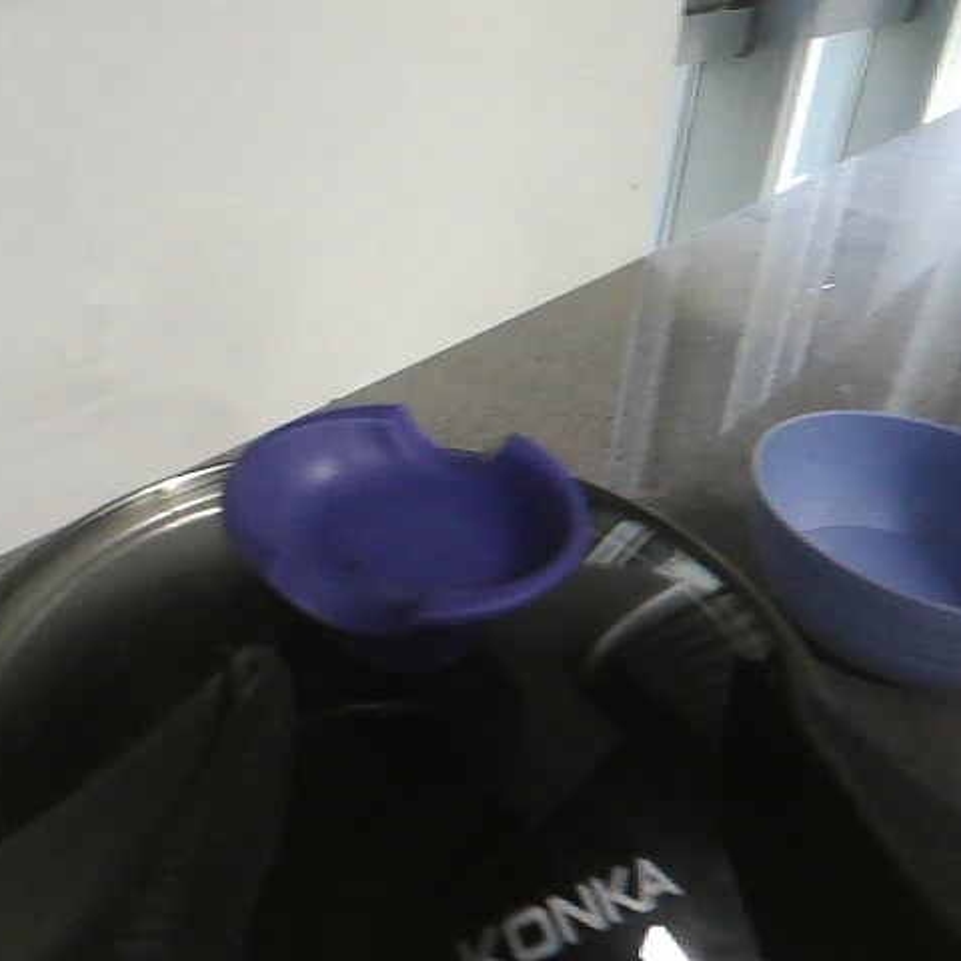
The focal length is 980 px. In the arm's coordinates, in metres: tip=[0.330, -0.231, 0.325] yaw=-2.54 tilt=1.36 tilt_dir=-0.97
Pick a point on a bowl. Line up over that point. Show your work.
Bowl: pixel (929, 555)
Going straight down, the gripper lands at: (490, 941)
Offset right in the image ≈ 0.209 m
Offset up in the image ≈ 0.283 m
Image right, in the arm's axes = (cos(yaw), sin(yaw)) = (cos(-2.54), sin(-2.54)) = (-0.824, -0.566)
Image up, in the arm's axes = (-sin(yaw), cos(yaw)) = (0.566, -0.824)
Move = offset right · image right + offset up · image up = 0.209 · (-0.824, -0.566) + 0.283 · (0.566, -0.824) = (-0.012, -0.351) m
Goal = tip + move = (0.330, -0.231) + (-0.012, -0.351) = (0.318, -0.582) m
Length of the move = √((-0.012)² + (-0.351)²) = 0.351 m
Lined up before moving (within 0.02 m)? 0.351 ≥ 0.02, so no
